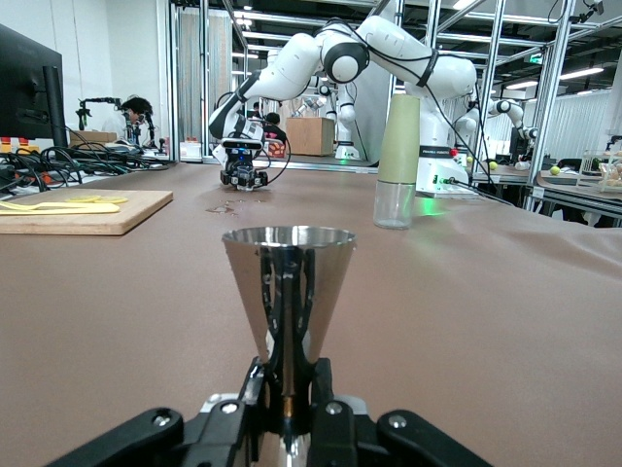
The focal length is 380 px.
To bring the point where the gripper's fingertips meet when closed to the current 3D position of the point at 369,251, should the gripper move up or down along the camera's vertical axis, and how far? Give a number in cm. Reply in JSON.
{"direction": "up", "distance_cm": 4.2}

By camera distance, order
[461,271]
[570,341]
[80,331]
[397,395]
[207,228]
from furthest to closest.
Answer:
[207,228] > [461,271] > [570,341] > [80,331] > [397,395]

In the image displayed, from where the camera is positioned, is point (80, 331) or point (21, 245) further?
point (21, 245)

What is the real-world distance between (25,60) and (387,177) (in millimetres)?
1232

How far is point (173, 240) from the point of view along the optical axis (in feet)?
1.755

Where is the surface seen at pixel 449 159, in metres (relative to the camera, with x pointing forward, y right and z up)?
(1.161, 0.418, 0.242)

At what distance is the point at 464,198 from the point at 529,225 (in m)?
0.379

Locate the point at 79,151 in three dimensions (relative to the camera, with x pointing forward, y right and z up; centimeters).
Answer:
(143.7, -90.5, 33.2)

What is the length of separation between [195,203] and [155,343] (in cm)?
58.2

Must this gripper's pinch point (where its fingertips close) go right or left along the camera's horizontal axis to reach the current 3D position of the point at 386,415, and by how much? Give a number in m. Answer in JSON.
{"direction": "right", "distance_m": 0.032}

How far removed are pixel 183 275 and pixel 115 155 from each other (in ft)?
4.356

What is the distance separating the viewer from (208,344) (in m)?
0.274

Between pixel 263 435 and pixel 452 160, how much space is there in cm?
116.4

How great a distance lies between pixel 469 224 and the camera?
30.11 inches

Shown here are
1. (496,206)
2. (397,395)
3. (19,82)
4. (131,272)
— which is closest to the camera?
(397,395)

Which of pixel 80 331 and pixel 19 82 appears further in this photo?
pixel 19 82

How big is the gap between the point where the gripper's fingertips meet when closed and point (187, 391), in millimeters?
93

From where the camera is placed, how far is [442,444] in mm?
99

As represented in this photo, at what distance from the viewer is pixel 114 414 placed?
0.201 metres

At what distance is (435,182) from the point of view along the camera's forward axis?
114.4 cm

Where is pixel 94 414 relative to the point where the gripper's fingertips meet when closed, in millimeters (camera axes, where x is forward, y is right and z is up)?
(36, -108, -33)

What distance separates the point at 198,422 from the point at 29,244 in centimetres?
49.1

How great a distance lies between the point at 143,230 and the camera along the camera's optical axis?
580 millimetres

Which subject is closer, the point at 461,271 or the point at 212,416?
the point at 212,416

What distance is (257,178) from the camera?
1.090 m

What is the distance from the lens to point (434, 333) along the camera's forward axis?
31.2 cm

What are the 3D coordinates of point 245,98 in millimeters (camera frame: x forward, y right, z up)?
(1077, -198, 397)
